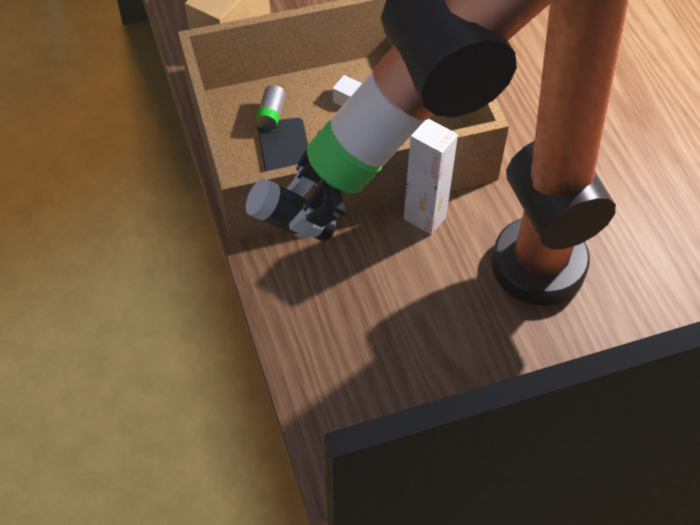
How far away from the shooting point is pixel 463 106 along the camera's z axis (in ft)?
3.356

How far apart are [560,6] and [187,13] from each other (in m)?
0.760

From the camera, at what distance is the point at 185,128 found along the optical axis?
5.194 feet

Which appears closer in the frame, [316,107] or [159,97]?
[316,107]

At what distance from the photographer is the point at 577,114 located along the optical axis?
1.121 metres

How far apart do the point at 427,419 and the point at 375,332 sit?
0.617 m

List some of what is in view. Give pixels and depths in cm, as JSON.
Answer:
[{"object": "battery", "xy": [270, 108], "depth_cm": 154.8}, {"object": "bottle", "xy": [282, 209], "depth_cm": 111.5}]

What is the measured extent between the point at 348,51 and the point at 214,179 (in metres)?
0.325

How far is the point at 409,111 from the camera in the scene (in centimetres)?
102.6

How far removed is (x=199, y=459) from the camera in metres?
2.176

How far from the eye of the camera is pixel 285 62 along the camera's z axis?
5.318 ft

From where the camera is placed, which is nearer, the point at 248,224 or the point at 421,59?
the point at 421,59

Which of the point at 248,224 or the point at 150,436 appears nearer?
the point at 248,224

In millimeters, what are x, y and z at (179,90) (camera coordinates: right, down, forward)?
(-264, -266, 1625)

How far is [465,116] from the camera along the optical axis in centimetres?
157.1

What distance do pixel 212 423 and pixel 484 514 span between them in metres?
1.310

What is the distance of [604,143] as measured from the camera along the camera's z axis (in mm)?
1572

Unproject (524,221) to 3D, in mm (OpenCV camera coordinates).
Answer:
(224, -52, 1348)
